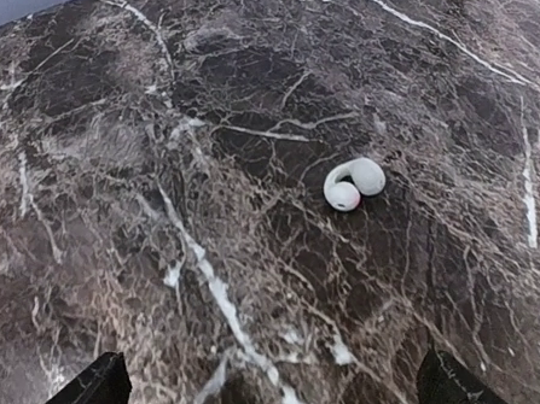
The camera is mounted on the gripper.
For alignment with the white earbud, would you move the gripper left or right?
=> Right
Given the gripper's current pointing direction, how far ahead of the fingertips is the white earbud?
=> 8.8 cm
